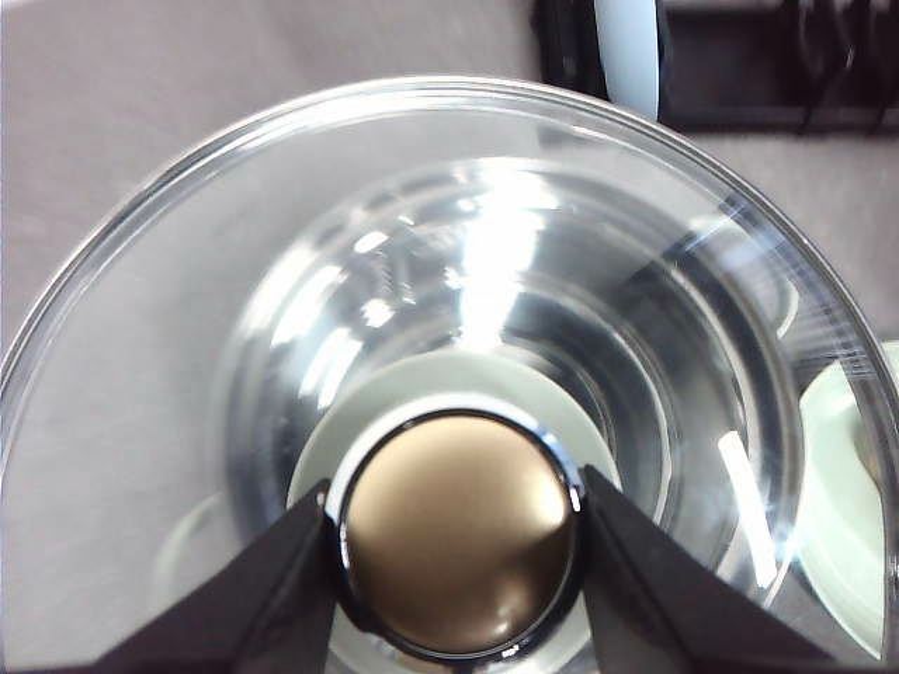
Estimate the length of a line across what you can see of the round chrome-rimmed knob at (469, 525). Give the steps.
Real size ≈ 3.9 cm
Edges: (340, 532), (574, 521)
Size in pixels = √((574 - 340)² + (532 - 521)²) = 234 px
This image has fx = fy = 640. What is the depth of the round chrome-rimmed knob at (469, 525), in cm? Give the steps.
Distance from the camera = focal length · real size / size in pixels = 640 · 3.9 / 234 = 10.7 cm
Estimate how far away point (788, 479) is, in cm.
20.5
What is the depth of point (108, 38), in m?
0.49
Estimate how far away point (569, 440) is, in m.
0.13
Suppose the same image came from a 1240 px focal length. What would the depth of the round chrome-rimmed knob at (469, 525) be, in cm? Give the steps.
Distance from the camera = focal length · real size / size in pixels = 1240 · 3.9 / 234 = 20.7 cm
